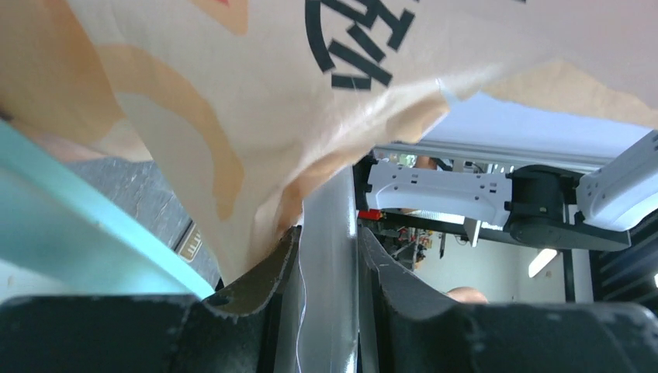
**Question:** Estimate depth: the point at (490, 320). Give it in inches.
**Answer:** Roughly 1.3in.

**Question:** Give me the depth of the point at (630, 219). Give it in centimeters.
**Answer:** I'd estimate 37.6cm.

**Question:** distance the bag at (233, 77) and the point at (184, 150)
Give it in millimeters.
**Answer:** Roughly 34mm.

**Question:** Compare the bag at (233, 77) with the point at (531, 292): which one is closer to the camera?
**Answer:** I'd say the bag at (233, 77).

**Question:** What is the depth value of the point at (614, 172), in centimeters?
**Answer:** 36.4cm or so.

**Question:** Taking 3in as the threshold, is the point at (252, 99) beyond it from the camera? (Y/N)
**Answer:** Y.

